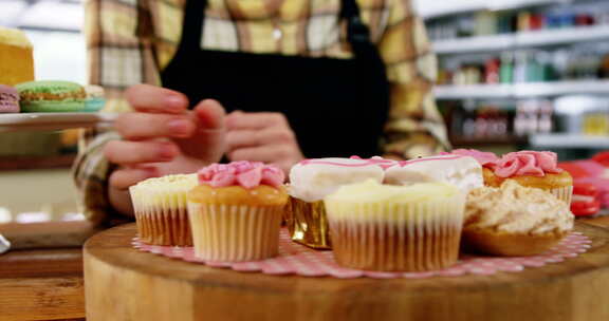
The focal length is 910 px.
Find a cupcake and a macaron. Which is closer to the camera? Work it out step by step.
Cupcake: at (395, 226), depth ~ 48.0 cm
Macaron: at (51, 96), depth ~ 66.0 cm
Comparison: 48.0 < 66.0
Answer: cupcake
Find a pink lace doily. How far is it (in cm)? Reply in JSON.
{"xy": [330, 268], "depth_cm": 46.9}
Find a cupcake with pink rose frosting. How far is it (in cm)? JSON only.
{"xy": [237, 211], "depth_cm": 50.6}
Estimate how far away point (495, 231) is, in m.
0.495
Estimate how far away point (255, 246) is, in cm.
49.6
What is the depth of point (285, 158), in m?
0.878
